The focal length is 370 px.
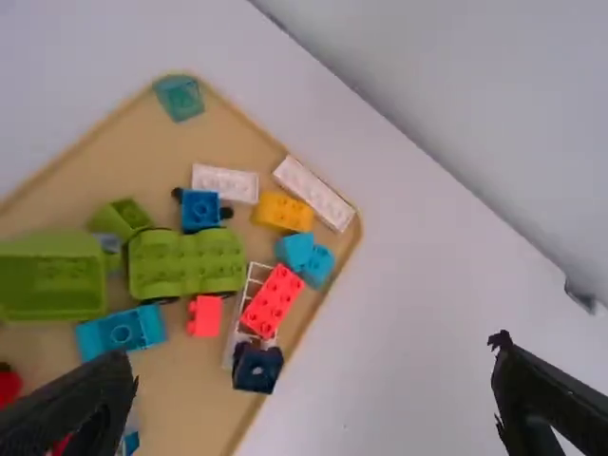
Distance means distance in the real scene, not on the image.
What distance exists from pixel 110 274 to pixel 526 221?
1.753ft

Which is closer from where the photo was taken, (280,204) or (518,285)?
(280,204)

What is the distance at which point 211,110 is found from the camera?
391 millimetres

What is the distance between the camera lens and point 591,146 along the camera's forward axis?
41.0cm

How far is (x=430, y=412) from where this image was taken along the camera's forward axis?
1.291 feet

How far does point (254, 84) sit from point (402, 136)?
0.672ft

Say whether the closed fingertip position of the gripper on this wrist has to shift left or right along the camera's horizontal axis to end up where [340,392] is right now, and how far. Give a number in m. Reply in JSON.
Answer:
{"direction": "right", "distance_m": 0.027}

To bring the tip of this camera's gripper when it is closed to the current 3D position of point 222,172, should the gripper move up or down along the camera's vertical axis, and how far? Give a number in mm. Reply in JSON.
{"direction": "up", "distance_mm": 92}

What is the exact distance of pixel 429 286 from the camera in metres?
0.441

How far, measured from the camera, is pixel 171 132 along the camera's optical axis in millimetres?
367

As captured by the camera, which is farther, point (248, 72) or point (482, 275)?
point (482, 275)

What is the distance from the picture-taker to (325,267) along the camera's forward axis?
0.357m

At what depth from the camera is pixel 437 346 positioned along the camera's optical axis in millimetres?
421

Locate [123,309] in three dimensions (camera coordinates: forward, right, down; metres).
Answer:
(0.306, -0.156, 0.064)

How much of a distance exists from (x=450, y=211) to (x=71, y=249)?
0.424 meters

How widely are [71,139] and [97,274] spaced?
145 millimetres

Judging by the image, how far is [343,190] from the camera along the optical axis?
432mm

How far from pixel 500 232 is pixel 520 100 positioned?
184 mm

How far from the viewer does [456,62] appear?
1.358 feet

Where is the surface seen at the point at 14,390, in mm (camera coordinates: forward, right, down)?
(251, -203, 109)

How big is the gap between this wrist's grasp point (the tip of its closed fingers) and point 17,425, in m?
0.060

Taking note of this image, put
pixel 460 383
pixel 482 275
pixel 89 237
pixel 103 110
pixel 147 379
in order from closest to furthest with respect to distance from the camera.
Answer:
pixel 89 237 < pixel 147 379 < pixel 103 110 < pixel 460 383 < pixel 482 275

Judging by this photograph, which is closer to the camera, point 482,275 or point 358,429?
point 358,429

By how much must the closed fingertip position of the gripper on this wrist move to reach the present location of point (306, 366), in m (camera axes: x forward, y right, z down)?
(0.261, -0.006, 0.095)

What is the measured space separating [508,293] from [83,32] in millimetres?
576

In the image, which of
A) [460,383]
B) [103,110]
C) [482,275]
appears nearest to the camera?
[103,110]

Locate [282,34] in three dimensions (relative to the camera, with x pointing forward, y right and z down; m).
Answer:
(0.467, -0.038, -0.249)
